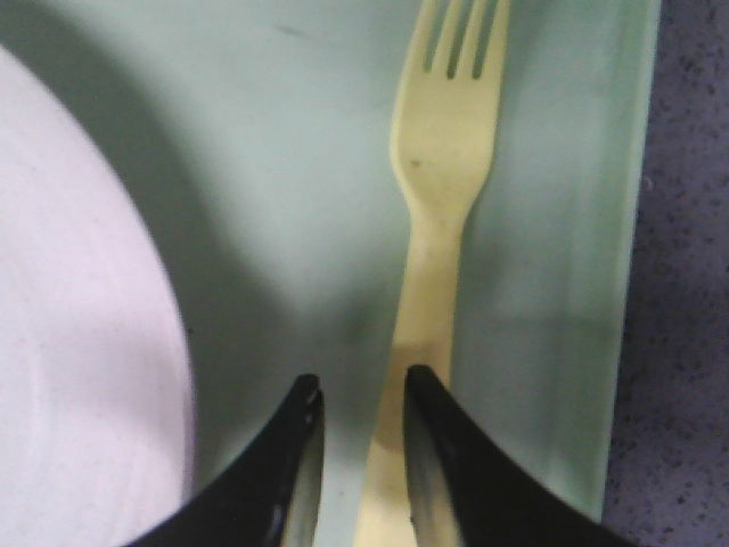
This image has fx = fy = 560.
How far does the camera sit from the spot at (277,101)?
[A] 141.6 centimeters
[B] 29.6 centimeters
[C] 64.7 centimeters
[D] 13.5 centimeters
[D] 13.5 centimeters
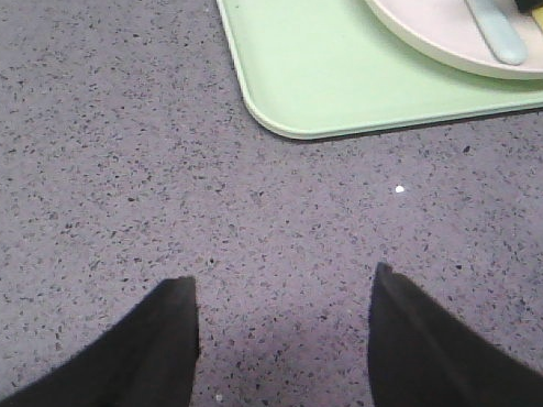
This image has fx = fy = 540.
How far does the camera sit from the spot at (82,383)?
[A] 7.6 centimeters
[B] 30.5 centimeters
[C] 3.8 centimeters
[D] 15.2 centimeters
[A] 7.6 centimeters
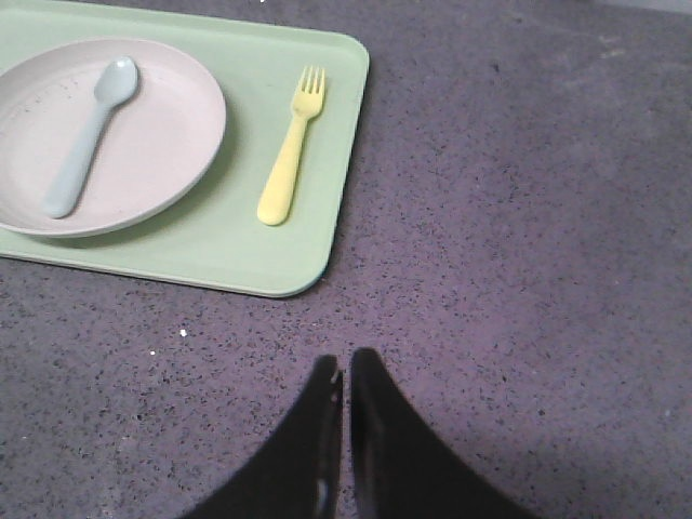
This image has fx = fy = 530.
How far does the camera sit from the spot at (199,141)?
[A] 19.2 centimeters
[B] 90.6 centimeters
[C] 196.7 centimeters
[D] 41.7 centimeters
[D] 41.7 centimeters
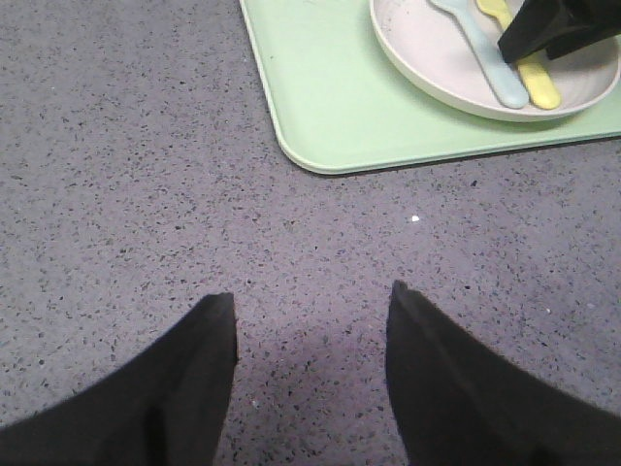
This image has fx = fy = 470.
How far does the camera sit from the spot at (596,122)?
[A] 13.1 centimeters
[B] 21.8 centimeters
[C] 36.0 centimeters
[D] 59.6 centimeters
[C] 36.0 centimeters
